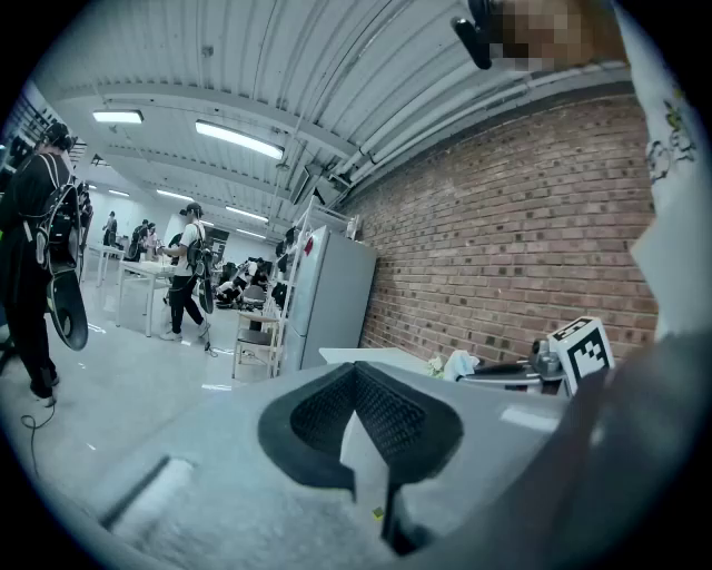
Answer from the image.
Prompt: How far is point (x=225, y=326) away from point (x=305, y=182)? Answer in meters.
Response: About 2.806 m

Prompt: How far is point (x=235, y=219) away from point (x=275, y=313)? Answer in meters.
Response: About 3.417 m

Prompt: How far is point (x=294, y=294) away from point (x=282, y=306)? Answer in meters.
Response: About 0.227 m

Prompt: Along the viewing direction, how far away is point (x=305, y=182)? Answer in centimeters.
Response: About 241.7 cm

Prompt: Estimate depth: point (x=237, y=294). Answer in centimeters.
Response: About 371.2 cm

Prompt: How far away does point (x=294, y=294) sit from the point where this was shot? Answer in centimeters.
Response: About 156.4 cm

